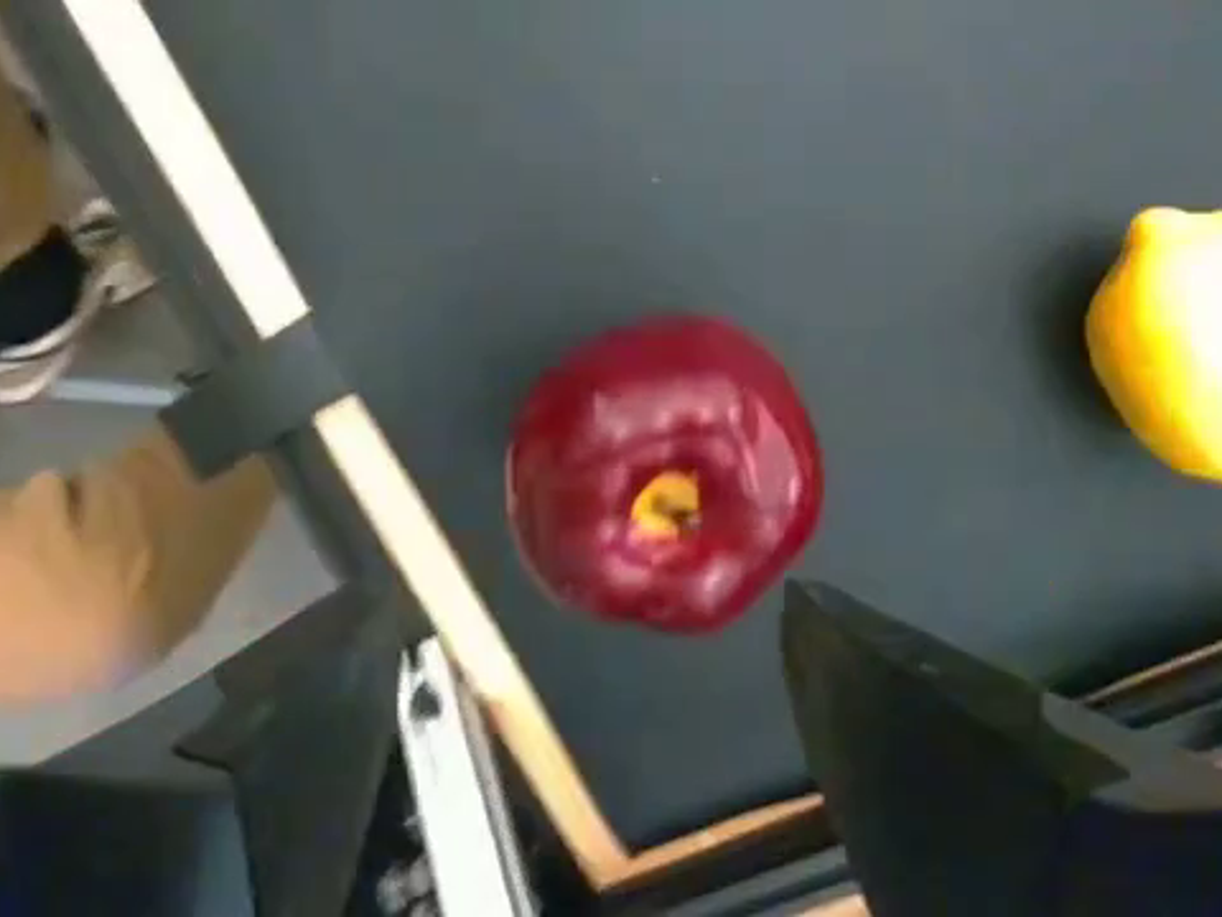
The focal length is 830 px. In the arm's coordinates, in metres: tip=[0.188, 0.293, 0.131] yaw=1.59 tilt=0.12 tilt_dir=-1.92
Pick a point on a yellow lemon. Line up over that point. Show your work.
Yellow lemon: pixel (1213, 306)
Going straight down, the gripper lands at: (613, 476)
Gap right in the image ≈ 0.130 m
Gap up in the image ≈ 0.029 m
Image right, in the arm's axes = (cos(yaw), sin(yaw)) = (cos(1.59), sin(1.59)) = (-0.019, 1.000)
Image up, in the arm's axes = (-sin(yaw), cos(yaw)) = (-1.000, -0.019)
Move = gap right × image right + gap up × image up = 0.130 × (-0.019, 1.000) + 0.029 × (-1.000, -0.019) = (-0.031, 0.129) m
Goal = tip + move = (0.188, 0.293) + (-0.031, 0.129) = (0.157, 0.422) m
Length of the move = √((-0.031)² + 0.129²) = 0.133 m
Lined up to begin with (within 0.02 m)? 0.133 ≥ 0.02, so no
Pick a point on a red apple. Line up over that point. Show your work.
Red apple: pixel (663, 449)
Going straight down, the gripper lands at: (613, 476)
Gap right in the image ≈ 0.009 m
Gap up in the image ≈ 0.005 m
Image right, in the arm's axes = (cos(yaw), sin(yaw)) = (cos(1.59), sin(1.59)) = (-0.019, 1.000)
Image up, in the arm's axes = (-sin(yaw), cos(yaw)) = (-1.000, -0.019)
Move = gap right × image right + gap up × image up = 0.009 × (-0.019, 1.000) + 0.005 × (-1.000, -0.019) = (-0.005, 0.009) m
Goal = tip + move = (0.188, 0.293) + (-0.005, 0.009) = (0.183, 0.302) m
Length of the move = √((-0.005)² + 0.009²) = 0.010 m
Lined up to begin with (within 0.02 m)? 0.010 < 0.02, so yes
